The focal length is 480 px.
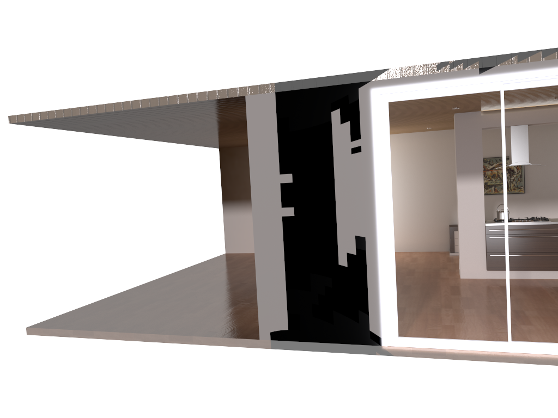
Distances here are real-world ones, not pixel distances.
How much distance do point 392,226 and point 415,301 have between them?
2223 mm

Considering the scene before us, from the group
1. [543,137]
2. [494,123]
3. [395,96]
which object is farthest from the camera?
[543,137]

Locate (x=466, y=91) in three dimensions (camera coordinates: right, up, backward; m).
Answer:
(1.78, 1.11, -4.58)

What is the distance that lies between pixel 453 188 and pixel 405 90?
6.51 meters

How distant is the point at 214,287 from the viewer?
836 centimetres

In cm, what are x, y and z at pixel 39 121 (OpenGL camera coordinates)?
(-308, 113, -622)

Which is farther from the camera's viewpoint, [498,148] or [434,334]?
[498,148]

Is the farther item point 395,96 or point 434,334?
point 434,334

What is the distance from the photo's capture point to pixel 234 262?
429 inches

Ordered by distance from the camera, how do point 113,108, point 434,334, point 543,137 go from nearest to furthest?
point 434,334 < point 113,108 < point 543,137

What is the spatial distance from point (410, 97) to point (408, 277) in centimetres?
430

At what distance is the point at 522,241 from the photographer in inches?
298

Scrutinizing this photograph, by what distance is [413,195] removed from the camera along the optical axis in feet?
35.9

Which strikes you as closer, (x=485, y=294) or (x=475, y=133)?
(x=485, y=294)

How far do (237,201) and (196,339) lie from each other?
22.5 feet

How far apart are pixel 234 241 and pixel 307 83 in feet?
25.6

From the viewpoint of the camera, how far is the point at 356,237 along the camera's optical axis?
16.3ft

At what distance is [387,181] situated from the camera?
16.0ft

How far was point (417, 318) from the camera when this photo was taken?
5856 millimetres

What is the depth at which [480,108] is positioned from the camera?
7.38 meters

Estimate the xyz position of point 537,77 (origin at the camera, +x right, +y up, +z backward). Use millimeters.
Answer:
(2347, 1195, -4387)

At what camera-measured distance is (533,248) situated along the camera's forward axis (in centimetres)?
752

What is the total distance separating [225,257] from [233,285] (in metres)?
3.36
